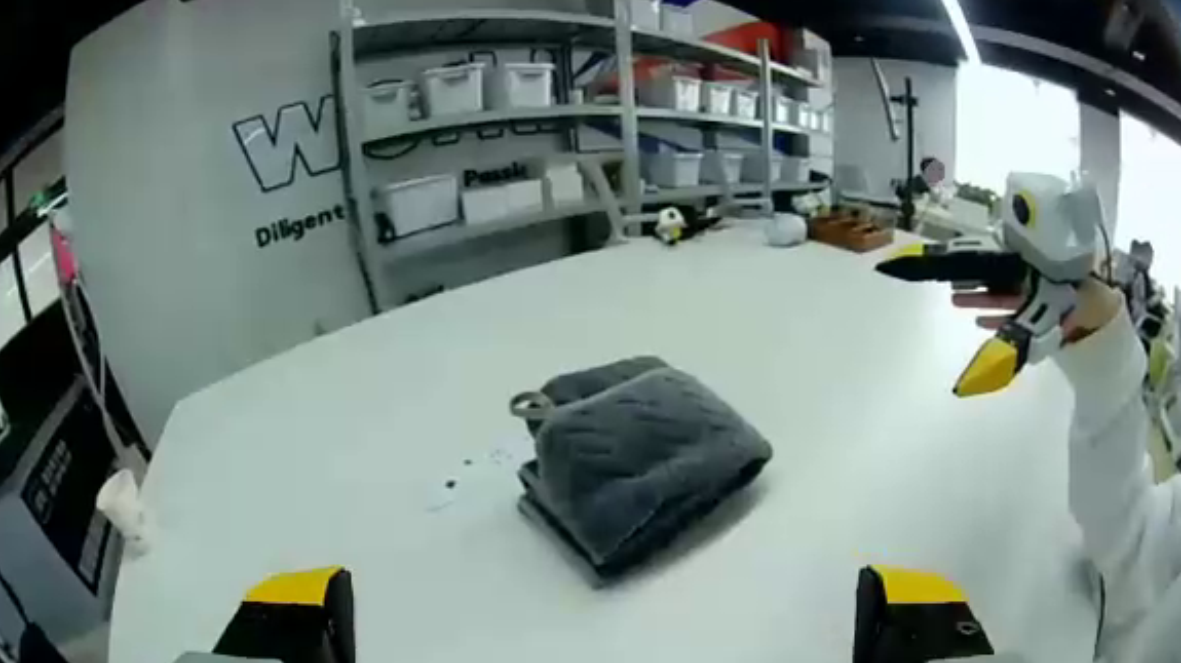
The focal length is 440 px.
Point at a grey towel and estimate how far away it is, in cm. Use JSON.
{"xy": [639, 446], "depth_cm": 30.7}
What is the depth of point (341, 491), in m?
0.39
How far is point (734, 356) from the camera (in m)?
0.58
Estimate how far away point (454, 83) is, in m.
1.53
